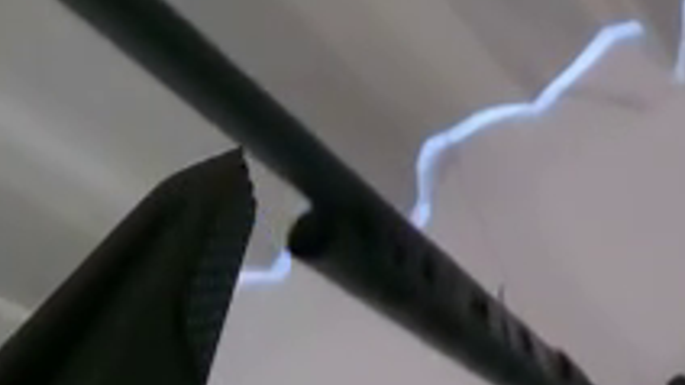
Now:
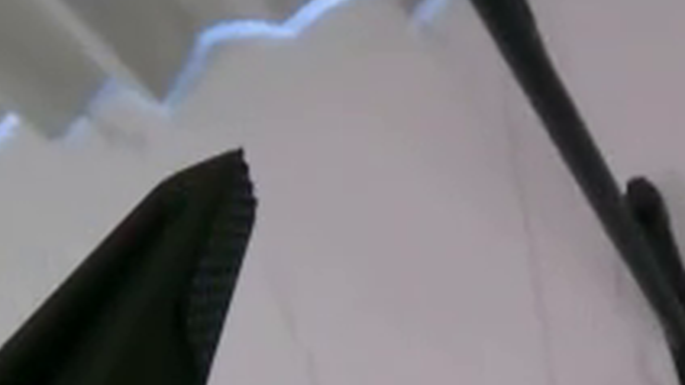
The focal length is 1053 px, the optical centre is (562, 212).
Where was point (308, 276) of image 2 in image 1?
out of view
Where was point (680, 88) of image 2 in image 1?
out of view
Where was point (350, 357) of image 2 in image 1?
out of view
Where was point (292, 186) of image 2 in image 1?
out of view
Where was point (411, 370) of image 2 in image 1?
out of view
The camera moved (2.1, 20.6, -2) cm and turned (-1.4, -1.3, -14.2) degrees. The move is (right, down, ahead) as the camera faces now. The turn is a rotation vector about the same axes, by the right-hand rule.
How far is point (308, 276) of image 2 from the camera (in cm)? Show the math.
In image 1: out of view, so can't triangulate
Depth ≈ 121.8 cm
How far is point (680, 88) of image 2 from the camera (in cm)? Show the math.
In image 1: out of view, so can't triangulate
Depth ≈ 118.8 cm
